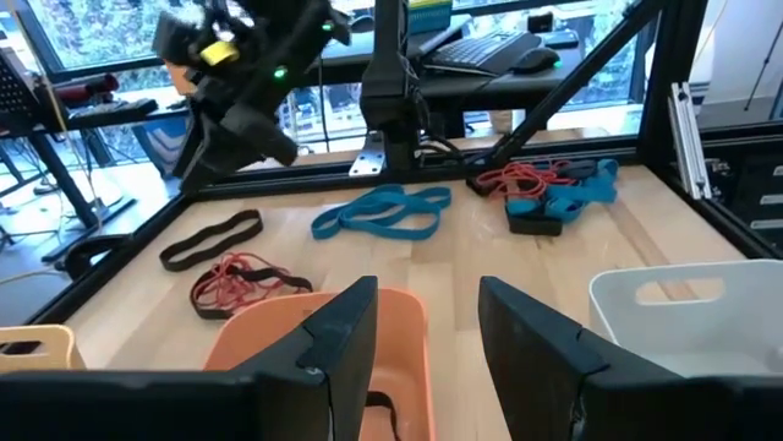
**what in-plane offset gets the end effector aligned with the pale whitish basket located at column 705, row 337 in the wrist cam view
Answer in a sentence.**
Pointing the fingers straight at the pale whitish basket located at column 705, row 337 calls for a shift of 21.5 centimeters right and 11.9 centimeters down.

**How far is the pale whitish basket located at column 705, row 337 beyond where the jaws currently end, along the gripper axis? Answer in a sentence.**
The fingertips would draw even with the pale whitish basket located at column 705, row 337 after a forward move of 14.4 centimeters.

